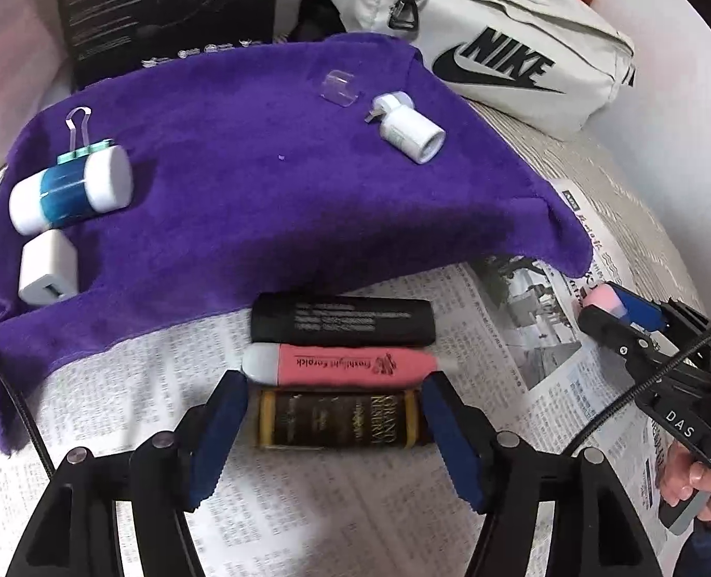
* **the spot at column 444, row 382 depth value (cm):** 10
* **viewer distance to the white cap at column 261, row 363 (cm):** 11
* **the white cap at column 261, row 363 to the printed newspaper at column 287, row 504 dist (cm):** 6
* **the spot at column 551, row 146 → the purple terry towel at column 246, row 203 length (cm):** 33
